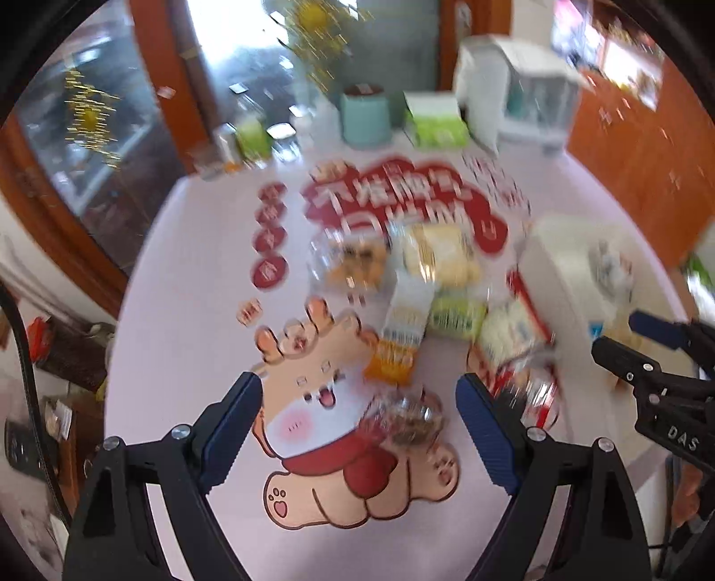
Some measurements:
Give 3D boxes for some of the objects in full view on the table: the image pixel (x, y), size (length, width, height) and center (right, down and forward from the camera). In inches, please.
- clear plastic snack package: [402, 333], [4.4, 1.8, 1.7], [1.9, 1.8, 11.4] in
- green snack packet: [458, 317], [2.4, 1.7, 1.3], [4.4, 1.3, 11.8] in
- clear plastic snack package: [357, 262], [4.1, 3.2, 1.7], [-0.6, -1.2, 13.6] in
- clear plastic snack package: [443, 254], [5.2, 4.3, 1.6], [3.9, -2.2, 13.9] in

